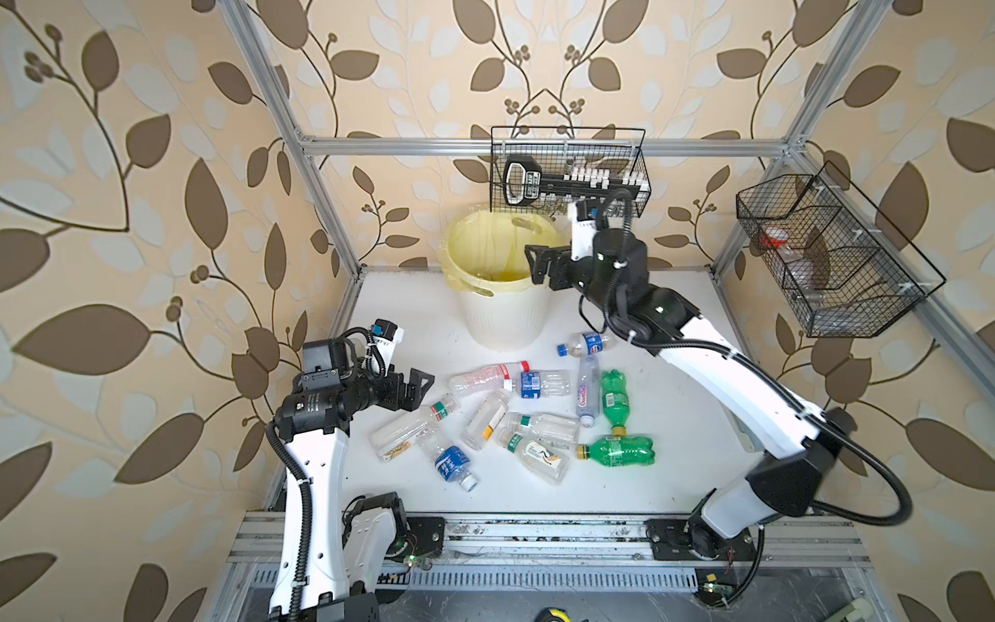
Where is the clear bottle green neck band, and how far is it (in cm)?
(557, 432), 87.7 cm
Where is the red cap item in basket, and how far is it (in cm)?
(776, 237), 81.7 cm
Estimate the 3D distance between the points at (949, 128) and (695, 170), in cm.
45.5
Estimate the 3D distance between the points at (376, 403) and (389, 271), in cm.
67.2
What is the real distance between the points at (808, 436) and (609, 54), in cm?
77.6
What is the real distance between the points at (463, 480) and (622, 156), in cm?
82.6
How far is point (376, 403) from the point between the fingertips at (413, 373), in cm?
12.0
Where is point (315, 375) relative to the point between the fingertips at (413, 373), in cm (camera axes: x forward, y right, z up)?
-20.2, -8.5, 3.3
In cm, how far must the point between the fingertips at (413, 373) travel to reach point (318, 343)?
22.9
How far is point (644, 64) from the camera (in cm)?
80.6
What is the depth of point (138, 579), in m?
0.561
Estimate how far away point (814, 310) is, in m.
0.638
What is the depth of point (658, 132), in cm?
91.5
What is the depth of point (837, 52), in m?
0.773
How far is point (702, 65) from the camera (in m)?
0.804
